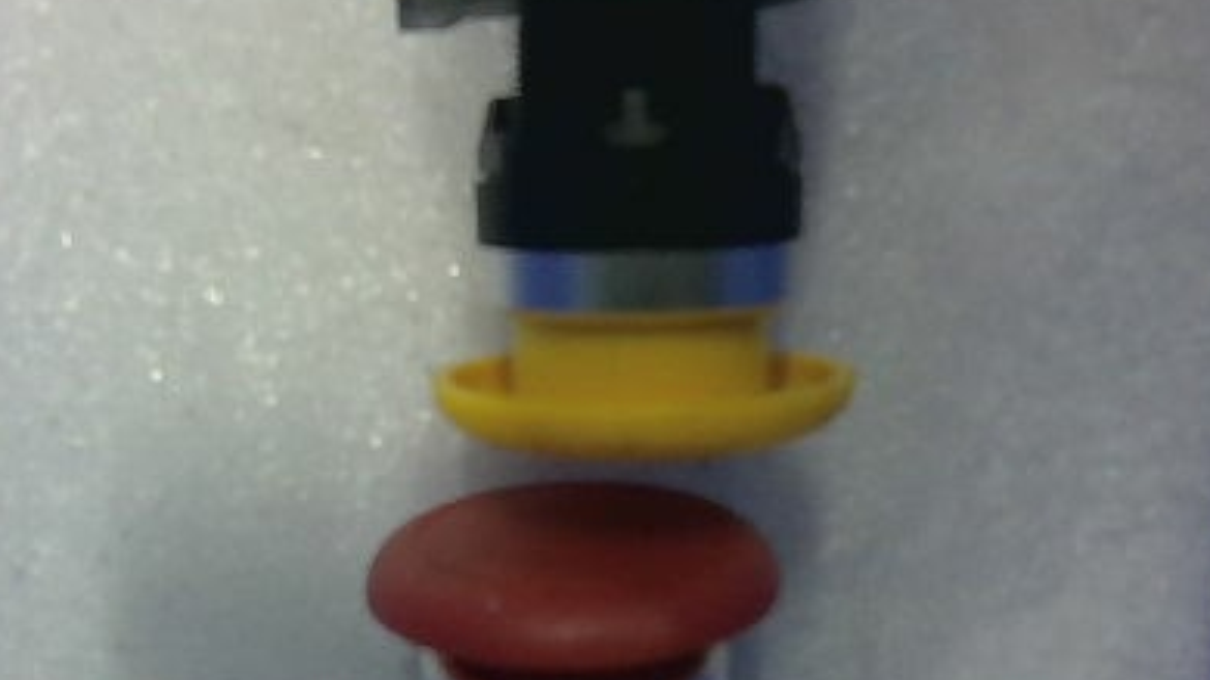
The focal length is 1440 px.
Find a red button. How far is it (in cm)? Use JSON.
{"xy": [556, 579], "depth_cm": 13.0}
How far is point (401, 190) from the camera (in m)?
0.149
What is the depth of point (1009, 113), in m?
0.151
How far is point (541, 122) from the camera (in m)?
0.124
